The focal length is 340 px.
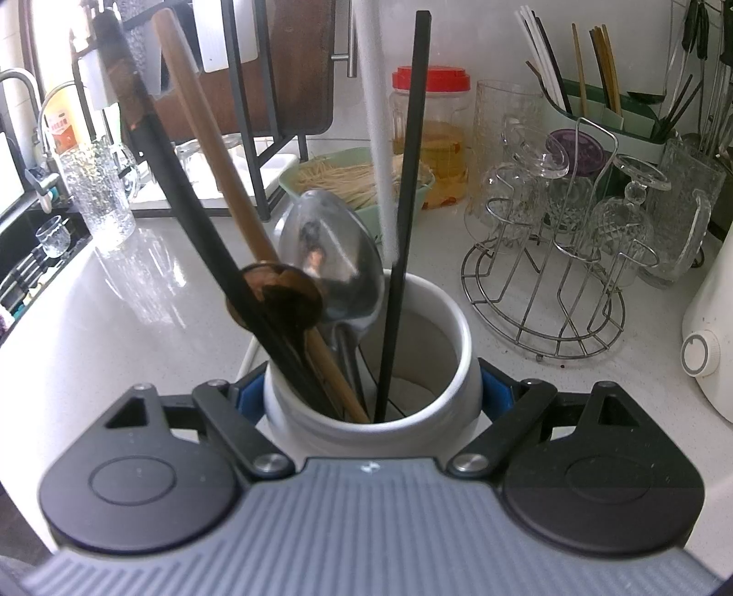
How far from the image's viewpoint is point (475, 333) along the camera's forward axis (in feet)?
0.87

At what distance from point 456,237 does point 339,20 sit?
314mm

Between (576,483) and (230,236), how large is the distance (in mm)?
410

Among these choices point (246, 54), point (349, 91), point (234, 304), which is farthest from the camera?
point (349, 91)

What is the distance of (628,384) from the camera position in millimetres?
212

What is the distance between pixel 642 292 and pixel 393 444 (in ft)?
1.18

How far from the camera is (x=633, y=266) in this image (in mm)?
249

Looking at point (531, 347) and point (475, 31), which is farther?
point (475, 31)

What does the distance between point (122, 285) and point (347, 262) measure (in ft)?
1.24

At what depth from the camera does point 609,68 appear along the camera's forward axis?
0.806 feet

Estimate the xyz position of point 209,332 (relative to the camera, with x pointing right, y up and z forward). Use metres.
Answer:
(-0.144, -0.045, 0.277)

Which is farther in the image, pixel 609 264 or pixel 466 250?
pixel 466 250

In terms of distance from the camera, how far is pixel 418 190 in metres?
0.32

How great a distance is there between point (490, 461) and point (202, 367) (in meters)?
0.26

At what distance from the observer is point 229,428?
6.6cm

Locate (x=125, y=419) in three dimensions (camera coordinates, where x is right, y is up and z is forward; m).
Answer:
(-0.063, -0.035, 0.065)

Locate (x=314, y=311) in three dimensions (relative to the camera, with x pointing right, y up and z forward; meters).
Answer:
(-0.015, -0.007, 0.087)

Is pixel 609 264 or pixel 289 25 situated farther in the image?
pixel 289 25

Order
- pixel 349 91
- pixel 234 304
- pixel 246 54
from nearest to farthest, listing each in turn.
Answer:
pixel 234 304, pixel 246 54, pixel 349 91

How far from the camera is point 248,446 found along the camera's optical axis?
6.0 centimetres

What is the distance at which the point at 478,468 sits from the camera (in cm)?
5.4

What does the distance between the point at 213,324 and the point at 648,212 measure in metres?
0.41

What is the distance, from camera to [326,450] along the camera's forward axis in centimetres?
8.8
